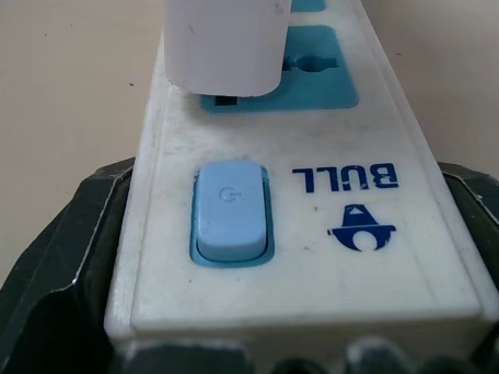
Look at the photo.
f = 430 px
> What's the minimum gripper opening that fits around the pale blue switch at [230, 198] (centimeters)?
My estimate is 1.1 centimeters.
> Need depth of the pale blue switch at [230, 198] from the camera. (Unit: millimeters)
Depth: 67 millimeters.
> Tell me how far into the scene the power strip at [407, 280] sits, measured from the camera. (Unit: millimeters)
Its depth is about 61 millimeters.
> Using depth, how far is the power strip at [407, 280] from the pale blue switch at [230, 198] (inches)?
Somewhere around 1.1 inches.
